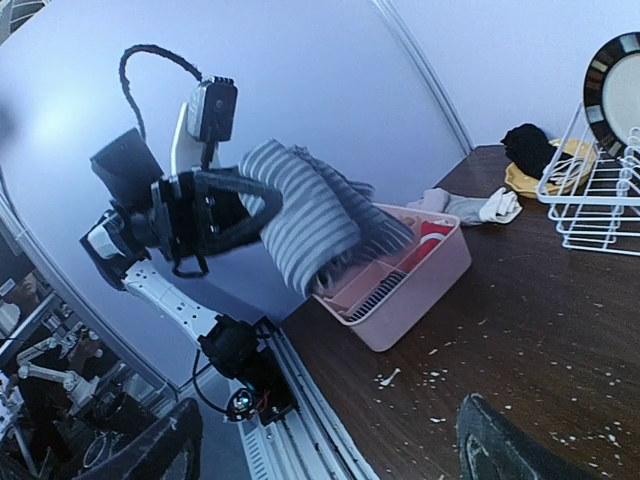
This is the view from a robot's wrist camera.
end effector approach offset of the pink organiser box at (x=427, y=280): 34 centimetres
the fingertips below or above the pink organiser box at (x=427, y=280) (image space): Below
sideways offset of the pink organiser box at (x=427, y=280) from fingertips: Right 15 centimetres
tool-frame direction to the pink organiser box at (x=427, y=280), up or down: Down
